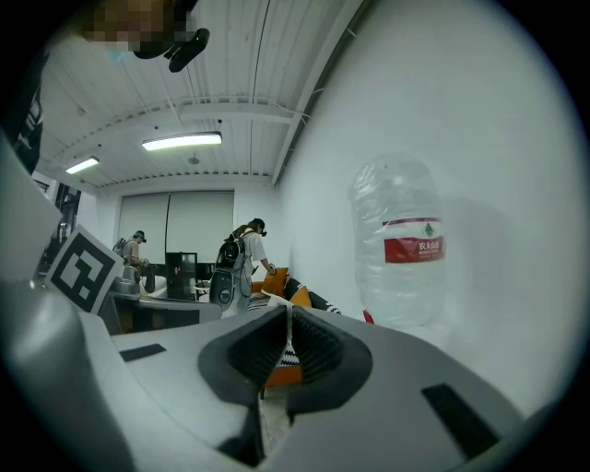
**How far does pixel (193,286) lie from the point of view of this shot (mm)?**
2583

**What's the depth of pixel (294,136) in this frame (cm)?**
191.4

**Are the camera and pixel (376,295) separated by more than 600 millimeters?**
No

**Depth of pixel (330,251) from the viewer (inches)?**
43.3

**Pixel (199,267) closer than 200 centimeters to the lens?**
No

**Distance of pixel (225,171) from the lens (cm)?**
288.7

